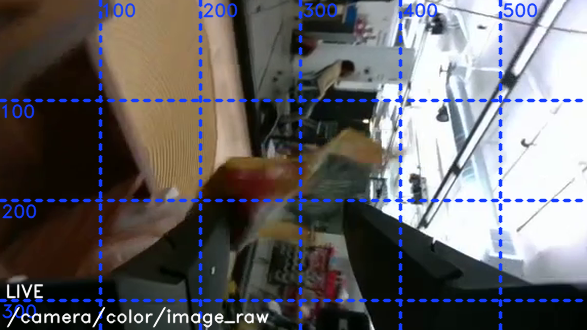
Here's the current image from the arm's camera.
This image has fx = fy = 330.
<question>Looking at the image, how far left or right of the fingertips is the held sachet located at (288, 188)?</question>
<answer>2 mm left</answer>
